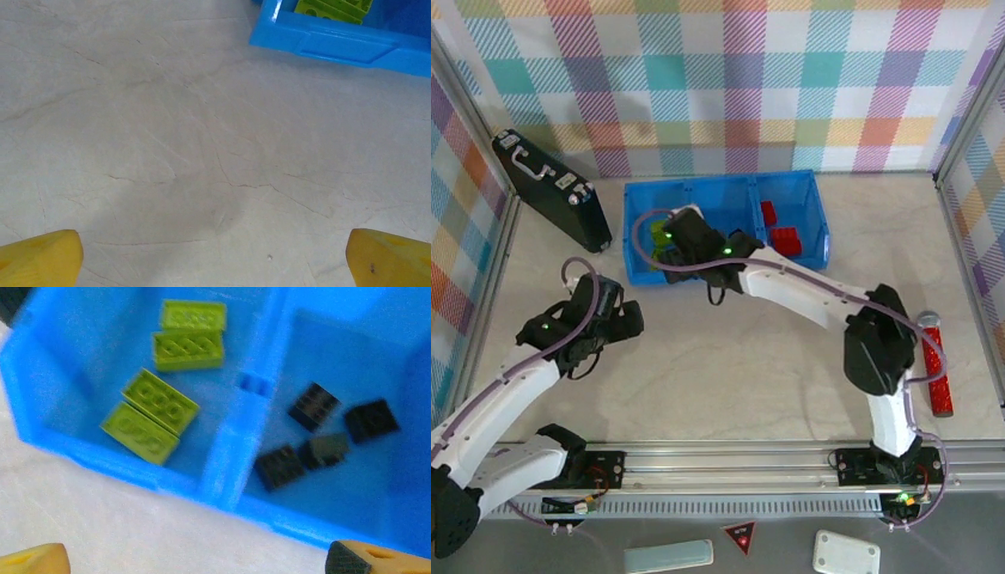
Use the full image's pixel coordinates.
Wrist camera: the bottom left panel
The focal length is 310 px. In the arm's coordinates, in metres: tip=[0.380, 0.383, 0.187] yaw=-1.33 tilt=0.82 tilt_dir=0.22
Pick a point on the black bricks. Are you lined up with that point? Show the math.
Black bricks: pixel (314, 405)
Where the gripper would land if lowered straight down: (194, 558)
Error right in the picture ≈ 0.107 m
Error up in the picture ≈ 0.124 m
Picture right, in the arm's axes = (cos(yaw), sin(yaw)) = (cos(-1.33), sin(-1.33)) = (0.238, -0.971)
Picture up, in the arm's axes = (-sin(yaw), cos(yaw)) = (0.971, 0.238)
Move = error right × picture right + error up × picture up = 0.107 × (0.238, -0.971) + 0.124 × (0.971, 0.238) = (0.146, -0.074) m
Target = tip + move = (0.380, 0.383) + (0.146, -0.074) = (0.526, 0.309) m
Distance to move = √(0.146² + (-0.074)²) = 0.164 m
Lined up (within 0.02 m)? 0.164 ≥ 0.02, so no
